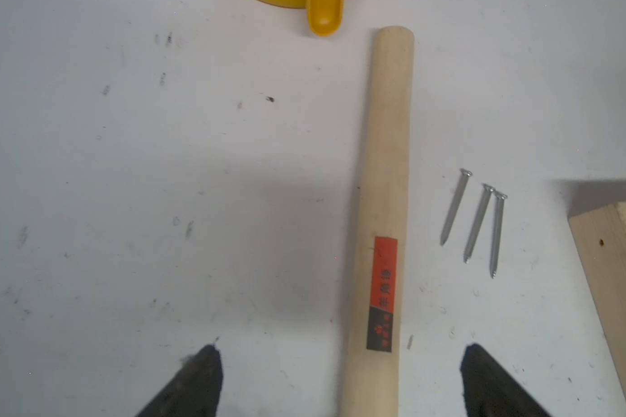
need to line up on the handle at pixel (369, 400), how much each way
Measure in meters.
Needs 0.016 m to the right and 0.081 m down to point at the handle at pixel (369, 400).
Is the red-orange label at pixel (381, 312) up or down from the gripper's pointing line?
In gripper coordinates, the vertical direction toward the red-orange label at pixel (381, 312) is down.
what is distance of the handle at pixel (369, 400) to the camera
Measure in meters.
That's 0.163 m.
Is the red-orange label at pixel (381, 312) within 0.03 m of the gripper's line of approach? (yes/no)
no
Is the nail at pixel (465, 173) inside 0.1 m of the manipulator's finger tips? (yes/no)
no
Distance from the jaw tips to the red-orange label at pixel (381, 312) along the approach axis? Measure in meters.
0.065 m.
